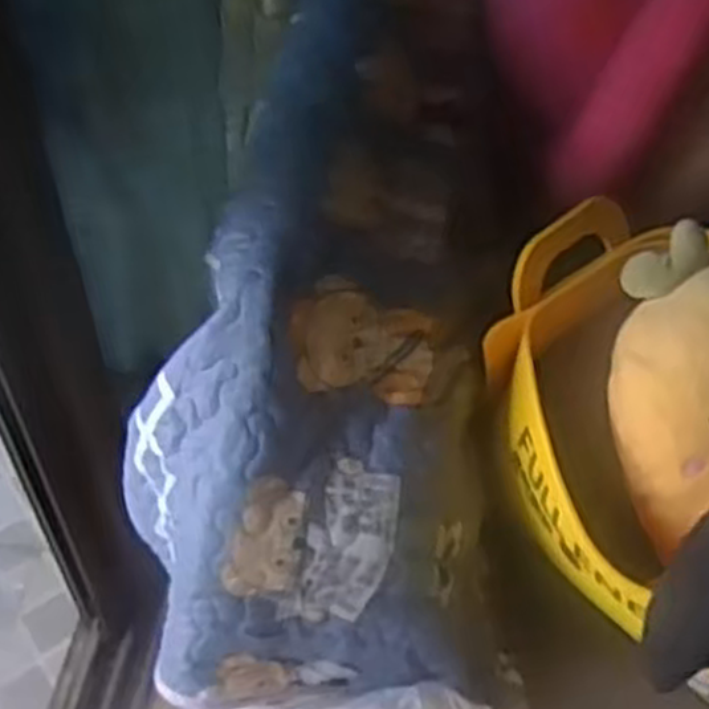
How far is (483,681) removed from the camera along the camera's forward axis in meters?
0.931

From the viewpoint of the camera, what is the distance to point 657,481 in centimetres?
81.6

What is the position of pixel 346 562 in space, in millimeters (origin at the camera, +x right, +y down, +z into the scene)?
(-6, 159, 814)

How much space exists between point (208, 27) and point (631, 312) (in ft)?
2.520

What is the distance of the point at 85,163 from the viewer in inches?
59.49

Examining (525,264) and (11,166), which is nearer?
(11,166)

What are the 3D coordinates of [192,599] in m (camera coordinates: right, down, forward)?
(-0.123, 0.187, 0.818)

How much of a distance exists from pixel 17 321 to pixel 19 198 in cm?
12.5

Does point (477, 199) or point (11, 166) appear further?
point (477, 199)

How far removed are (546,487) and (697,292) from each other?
19.7 centimetres

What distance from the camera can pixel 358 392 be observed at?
838mm

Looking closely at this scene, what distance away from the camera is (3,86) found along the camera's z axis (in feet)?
2.614

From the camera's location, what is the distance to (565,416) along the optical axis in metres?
0.833

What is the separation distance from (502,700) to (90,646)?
0.650 m

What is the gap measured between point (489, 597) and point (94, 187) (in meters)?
0.888

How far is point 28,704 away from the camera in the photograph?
132.2 cm

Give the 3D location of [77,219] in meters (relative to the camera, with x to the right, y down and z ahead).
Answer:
(-0.400, -0.196, 1.545)

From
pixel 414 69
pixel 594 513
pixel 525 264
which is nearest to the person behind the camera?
pixel 594 513

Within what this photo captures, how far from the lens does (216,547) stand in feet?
2.634

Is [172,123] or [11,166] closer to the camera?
[11,166]

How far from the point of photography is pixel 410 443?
0.837 metres

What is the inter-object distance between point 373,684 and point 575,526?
0.217 meters

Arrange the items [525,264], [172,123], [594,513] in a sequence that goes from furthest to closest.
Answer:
[172,123]
[525,264]
[594,513]
